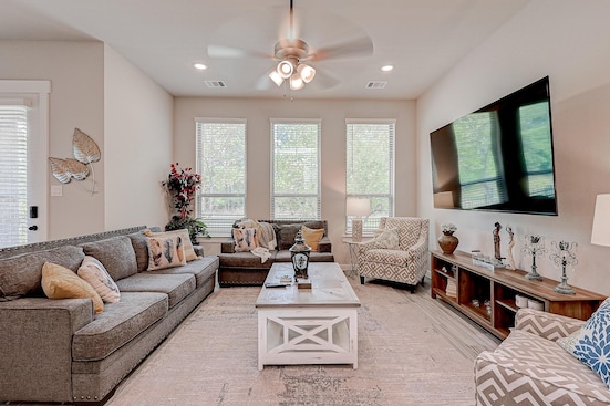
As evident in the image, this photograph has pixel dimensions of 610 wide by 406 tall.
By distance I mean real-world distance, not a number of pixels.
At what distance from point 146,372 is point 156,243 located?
1520mm

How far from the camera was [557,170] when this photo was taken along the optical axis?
2.58 metres

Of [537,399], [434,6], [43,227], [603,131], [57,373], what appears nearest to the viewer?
[537,399]

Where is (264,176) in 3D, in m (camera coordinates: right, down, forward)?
(-0.71, -0.46, 5.36)

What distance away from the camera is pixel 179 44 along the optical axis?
3.38 m

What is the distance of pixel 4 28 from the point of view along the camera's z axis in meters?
3.05

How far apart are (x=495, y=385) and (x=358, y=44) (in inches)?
81.0

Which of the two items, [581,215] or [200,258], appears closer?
[581,215]

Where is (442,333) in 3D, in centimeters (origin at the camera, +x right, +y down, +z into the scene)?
(125, 119, 293)

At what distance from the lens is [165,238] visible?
3.57 m

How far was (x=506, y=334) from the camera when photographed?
8.52 feet

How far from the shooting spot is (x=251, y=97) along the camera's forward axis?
5278 mm

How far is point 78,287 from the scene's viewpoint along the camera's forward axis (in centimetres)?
202

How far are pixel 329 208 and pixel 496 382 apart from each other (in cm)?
422

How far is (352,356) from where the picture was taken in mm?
2293

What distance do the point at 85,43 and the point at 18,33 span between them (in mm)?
619

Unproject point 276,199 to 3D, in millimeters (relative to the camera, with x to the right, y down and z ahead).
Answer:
(-506, -62, 5409)

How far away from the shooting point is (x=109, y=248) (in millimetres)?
2930

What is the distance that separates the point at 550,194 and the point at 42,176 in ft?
15.6

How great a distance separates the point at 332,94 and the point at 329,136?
69 centimetres

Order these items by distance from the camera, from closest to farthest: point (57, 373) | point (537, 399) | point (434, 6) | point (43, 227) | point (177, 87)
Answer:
point (537, 399) → point (57, 373) → point (434, 6) → point (43, 227) → point (177, 87)

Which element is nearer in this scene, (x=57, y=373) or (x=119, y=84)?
(x=57, y=373)
